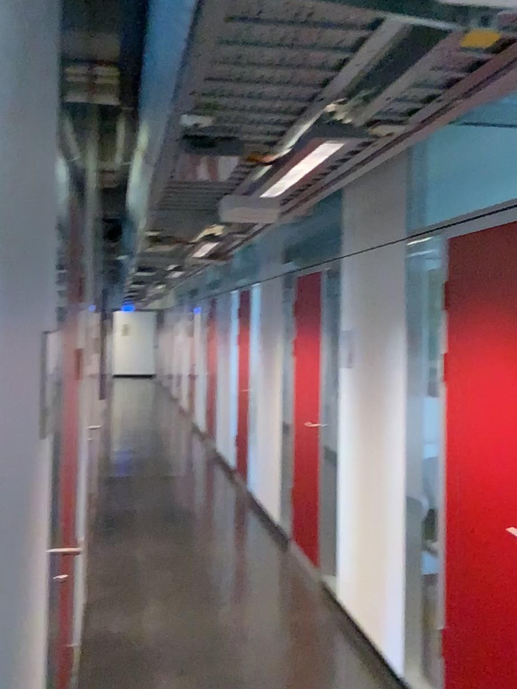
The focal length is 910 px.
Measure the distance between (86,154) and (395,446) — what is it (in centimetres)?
198

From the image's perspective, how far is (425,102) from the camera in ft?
7.71

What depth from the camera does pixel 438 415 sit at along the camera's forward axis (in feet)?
12.6

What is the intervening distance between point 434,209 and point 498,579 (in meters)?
1.79

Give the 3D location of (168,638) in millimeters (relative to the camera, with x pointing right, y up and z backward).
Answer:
(-486, -1590, -5021)

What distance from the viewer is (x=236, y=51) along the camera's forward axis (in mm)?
1997

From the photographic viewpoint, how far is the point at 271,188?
11.6 feet

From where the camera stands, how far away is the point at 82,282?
3.78m

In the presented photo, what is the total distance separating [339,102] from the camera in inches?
94.4

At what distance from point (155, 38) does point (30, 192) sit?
1.55 metres

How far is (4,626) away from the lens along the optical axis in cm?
126

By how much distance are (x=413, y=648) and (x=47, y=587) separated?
1908 mm

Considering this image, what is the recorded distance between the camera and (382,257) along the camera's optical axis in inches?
181

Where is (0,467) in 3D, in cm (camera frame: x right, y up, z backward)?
(-33, -16, -119)

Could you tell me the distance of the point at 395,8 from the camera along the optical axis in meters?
1.61

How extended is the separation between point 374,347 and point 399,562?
108cm

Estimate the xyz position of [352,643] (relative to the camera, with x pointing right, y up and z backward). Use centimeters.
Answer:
(52, -164, -506)
